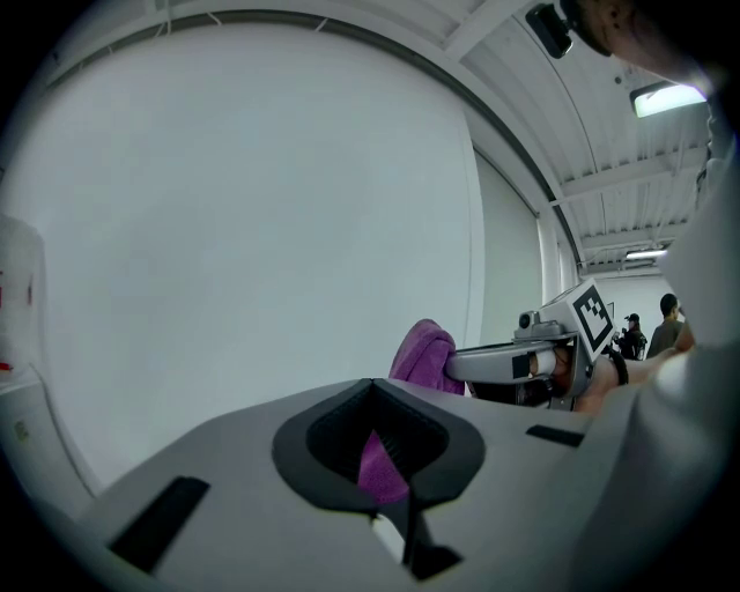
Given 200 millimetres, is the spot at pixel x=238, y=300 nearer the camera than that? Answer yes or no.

no

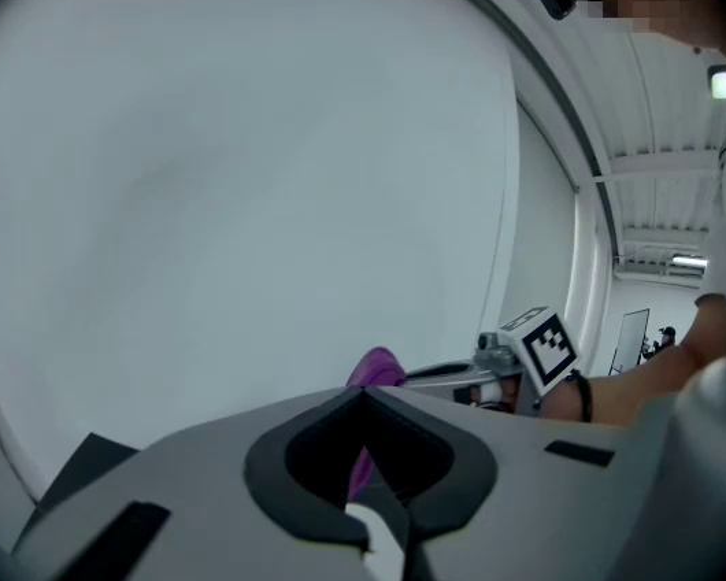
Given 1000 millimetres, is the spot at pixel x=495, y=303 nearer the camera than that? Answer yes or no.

yes

